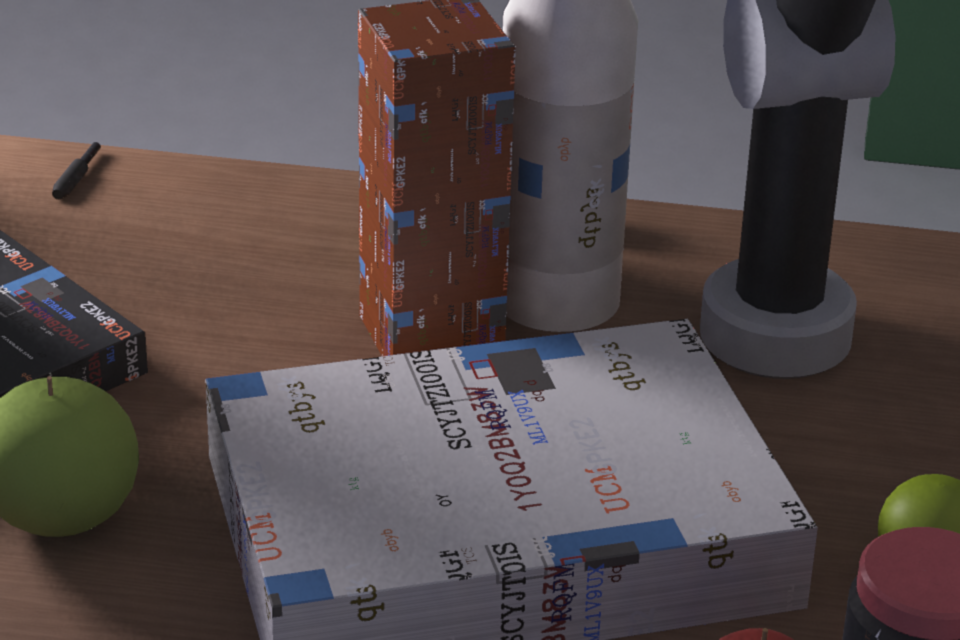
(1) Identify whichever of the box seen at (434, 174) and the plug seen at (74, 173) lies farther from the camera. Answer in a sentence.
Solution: Between the box seen at (434, 174) and the plug seen at (74, 173), the one lying at greater depth is the plug.
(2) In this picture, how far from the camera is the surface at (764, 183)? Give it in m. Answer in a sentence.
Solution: The distance from the camera to the surface at (764, 183) is 1.3 m.
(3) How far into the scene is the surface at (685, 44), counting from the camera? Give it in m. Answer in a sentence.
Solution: The surface at (685, 44) has a depth from the camera of 3.5 m.
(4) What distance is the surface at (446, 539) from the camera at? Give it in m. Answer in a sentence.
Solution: The z-distance from the camera to the surface at (446, 539) is 1.1 m.
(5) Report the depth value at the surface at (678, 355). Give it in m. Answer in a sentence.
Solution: The surface at (678, 355) has a depth from the camera of 1.3 m.
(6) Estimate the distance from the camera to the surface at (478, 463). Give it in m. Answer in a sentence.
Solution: The depth at the surface at (478, 463) is 1.2 m.
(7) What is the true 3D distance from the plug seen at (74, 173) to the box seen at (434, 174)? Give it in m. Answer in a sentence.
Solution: The Euclidean distance from the plug seen at (74, 173) to the box seen at (434, 174) measures 0.3 m.
